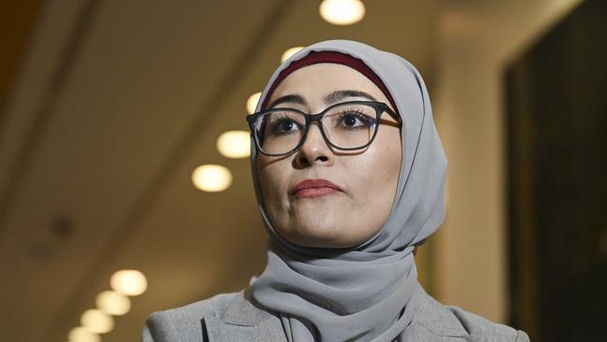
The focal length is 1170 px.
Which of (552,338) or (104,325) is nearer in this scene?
(104,325)

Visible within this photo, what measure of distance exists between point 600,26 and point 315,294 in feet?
5.93

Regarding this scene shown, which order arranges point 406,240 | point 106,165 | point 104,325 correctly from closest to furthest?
point 406,240 → point 104,325 → point 106,165

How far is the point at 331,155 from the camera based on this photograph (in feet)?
4.71

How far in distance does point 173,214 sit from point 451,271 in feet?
2.83

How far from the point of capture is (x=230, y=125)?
259 centimetres

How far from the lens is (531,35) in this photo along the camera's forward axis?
3.33 m

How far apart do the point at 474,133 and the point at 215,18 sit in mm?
927

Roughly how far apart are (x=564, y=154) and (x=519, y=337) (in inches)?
65.0

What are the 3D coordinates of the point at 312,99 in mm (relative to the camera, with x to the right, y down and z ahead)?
(11, -90, 1484)

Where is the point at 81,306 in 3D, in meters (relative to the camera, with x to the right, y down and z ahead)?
(-0.47, 0.29, 2.49)

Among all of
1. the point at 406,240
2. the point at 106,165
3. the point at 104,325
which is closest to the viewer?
the point at 406,240

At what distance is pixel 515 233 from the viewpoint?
324 centimetres

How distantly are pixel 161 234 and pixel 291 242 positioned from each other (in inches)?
48.8

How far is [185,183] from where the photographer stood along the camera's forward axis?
270 centimetres

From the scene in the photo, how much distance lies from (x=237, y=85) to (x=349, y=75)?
1.19m

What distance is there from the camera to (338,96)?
4.86 ft

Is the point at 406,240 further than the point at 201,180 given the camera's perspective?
No

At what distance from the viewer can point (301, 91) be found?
1496 mm

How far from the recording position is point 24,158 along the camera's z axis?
313cm

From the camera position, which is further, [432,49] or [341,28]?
[432,49]

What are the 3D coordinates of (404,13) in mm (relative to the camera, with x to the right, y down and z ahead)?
(252, -392, 2918)

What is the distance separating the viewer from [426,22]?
3082 millimetres
